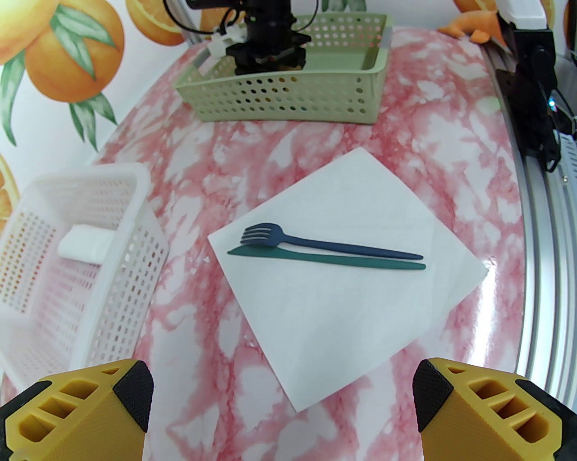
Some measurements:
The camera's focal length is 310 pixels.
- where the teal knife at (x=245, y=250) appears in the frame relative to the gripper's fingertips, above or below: Above.
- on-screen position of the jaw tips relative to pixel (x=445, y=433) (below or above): Above.
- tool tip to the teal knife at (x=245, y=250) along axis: 8 inches.
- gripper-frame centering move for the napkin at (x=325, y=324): Right 2 inches and down 4 inches.
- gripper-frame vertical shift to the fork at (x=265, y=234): Down 2 inches.
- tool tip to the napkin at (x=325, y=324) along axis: 5 inches.
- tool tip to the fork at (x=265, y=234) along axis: 8 inches.
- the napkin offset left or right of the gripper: Right 2 inches.
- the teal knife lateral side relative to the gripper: Left.
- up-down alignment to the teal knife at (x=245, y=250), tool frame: Down 3 inches.
